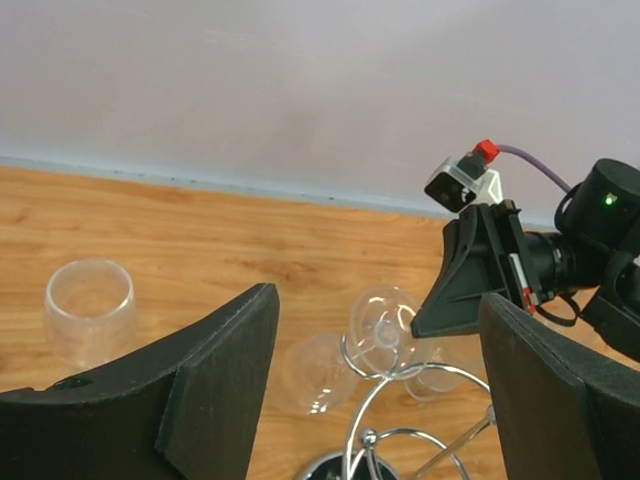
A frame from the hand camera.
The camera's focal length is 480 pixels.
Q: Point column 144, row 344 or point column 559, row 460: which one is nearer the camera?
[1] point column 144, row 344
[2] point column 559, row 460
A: 2
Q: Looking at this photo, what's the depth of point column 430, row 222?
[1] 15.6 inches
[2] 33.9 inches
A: 2
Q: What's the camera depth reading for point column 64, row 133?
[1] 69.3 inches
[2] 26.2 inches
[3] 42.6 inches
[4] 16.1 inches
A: 2
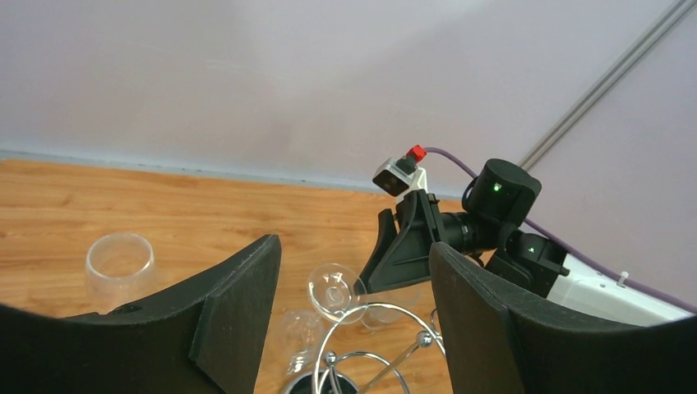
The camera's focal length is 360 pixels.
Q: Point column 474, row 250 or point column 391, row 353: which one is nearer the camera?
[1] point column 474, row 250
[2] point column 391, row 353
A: 1
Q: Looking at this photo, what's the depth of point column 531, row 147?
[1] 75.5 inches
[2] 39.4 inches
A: 2
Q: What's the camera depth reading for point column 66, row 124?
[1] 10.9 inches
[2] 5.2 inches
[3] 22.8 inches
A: 3
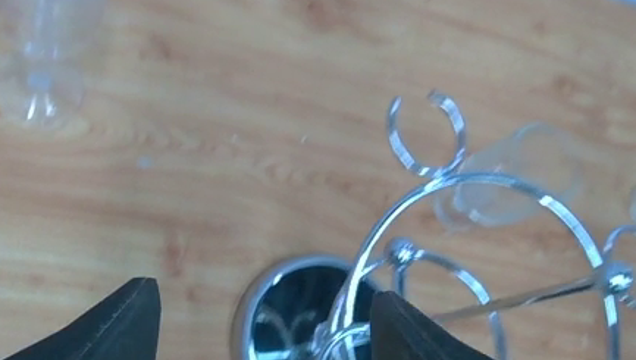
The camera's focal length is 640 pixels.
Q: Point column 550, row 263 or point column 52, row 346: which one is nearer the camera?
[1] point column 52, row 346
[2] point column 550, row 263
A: 1
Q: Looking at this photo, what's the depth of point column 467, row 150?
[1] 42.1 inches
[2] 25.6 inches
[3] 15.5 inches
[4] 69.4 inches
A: 2
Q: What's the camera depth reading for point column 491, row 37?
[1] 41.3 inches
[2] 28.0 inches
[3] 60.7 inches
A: 2
